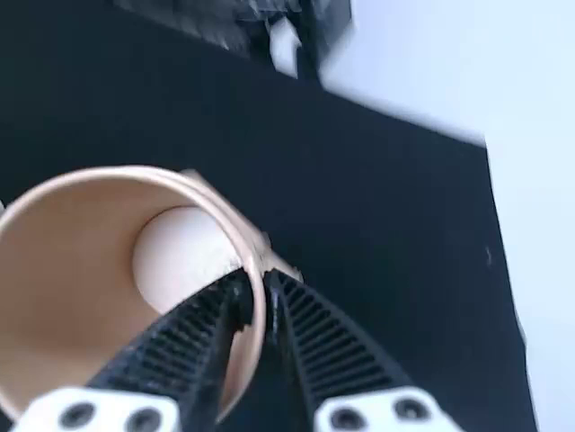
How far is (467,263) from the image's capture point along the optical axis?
506 mm

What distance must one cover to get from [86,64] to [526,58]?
72.4 centimetres

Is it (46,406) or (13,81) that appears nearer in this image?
(46,406)

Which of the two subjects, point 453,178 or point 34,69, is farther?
point 453,178

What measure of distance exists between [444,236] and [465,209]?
0.06m

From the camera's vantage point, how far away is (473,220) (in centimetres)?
54.0

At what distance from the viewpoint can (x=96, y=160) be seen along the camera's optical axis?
37.6 centimetres

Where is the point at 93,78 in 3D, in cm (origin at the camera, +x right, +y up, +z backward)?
(-18.6, 13.0, -40.5)

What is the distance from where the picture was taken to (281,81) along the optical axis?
49.9 cm

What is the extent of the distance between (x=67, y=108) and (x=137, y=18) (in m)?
0.14

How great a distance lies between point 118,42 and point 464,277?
0.47 m

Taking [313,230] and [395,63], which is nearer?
[313,230]

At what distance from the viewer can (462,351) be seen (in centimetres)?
45.3

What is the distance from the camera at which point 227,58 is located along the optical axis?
0.48m

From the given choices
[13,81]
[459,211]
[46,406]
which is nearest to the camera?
[46,406]

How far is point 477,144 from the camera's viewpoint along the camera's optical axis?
603mm

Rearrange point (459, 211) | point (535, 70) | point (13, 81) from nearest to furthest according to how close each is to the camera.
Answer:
point (13, 81), point (459, 211), point (535, 70)

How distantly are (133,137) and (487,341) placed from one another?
17.56 inches

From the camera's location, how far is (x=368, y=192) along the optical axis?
0.49 metres

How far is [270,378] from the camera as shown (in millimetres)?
362

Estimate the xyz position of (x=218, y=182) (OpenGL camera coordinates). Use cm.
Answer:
(-6.5, 2.8, -41.4)

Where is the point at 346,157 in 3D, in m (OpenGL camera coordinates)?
(0.078, 0.064, -0.494)

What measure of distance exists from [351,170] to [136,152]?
0.799ft
